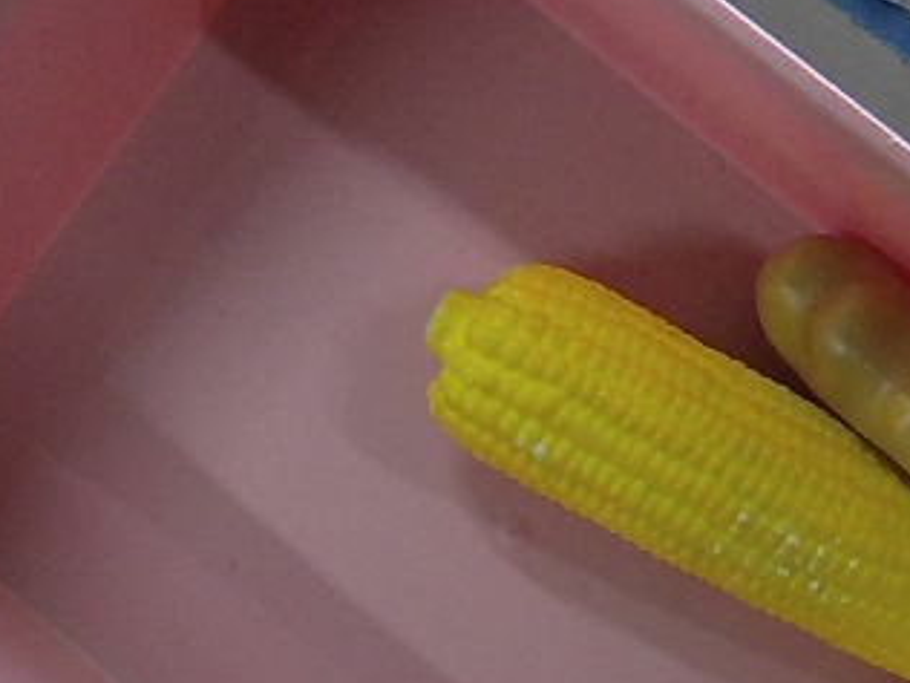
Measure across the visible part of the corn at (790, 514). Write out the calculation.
Actual span ≈ 4.7 cm
Edges: (744, 601), (840, 424)
Span in the image = √((840 - 744)² + (601 - 424)²) = 201 px
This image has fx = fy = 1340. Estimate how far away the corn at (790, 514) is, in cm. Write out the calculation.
Depth = focal length × actual span / span in the image = 1340 × 4.7 / 201 = 31.3 cm
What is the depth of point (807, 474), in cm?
30.2
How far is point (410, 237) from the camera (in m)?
0.358
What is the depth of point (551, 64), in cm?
34.7
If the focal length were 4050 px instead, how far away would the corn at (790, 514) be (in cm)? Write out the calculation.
Depth = focal length × actual span / span in the image = 4050 × 4.7 / 201 = 94.7 cm
